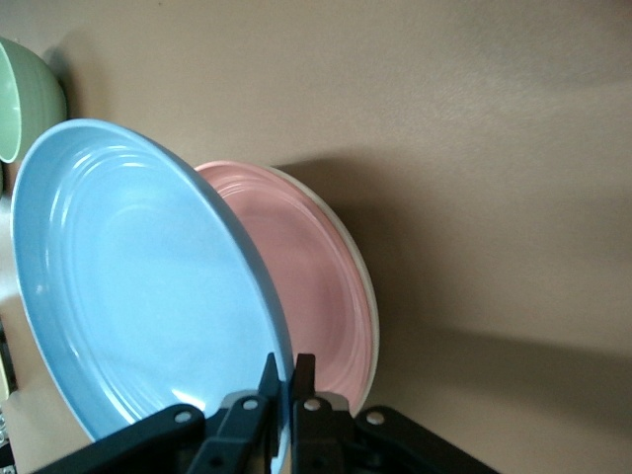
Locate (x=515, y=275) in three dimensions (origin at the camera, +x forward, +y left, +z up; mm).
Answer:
(184, -95, -18)

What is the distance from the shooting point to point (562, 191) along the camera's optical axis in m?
0.166

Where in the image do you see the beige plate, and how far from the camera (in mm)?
[372,307], 210 mm

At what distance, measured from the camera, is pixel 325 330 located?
0.798ft

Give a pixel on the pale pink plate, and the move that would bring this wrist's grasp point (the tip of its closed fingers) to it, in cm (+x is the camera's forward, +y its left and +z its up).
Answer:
[316, 286], offset (8.0, -1.0, 2.9)

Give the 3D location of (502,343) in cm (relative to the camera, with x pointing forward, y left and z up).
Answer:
(19.4, -9.4, -5.3)

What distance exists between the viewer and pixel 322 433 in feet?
0.338

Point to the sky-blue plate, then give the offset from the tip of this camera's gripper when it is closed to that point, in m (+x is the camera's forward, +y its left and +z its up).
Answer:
(139,286), offset (0.029, 0.080, 0.035)

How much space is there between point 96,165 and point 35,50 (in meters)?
0.441

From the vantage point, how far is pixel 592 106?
6.09 inches

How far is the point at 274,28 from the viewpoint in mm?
245

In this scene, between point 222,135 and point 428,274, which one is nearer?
point 428,274

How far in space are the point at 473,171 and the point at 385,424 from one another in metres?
0.131

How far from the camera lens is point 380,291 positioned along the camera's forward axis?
0.761 feet

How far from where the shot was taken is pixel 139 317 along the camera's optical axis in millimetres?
201

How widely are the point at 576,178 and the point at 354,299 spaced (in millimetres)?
123

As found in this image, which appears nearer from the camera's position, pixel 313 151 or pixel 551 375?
pixel 551 375

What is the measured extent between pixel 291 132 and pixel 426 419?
19.8 centimetres

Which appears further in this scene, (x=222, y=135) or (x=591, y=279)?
(x=222, y=135)

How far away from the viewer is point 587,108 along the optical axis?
0.511 feet
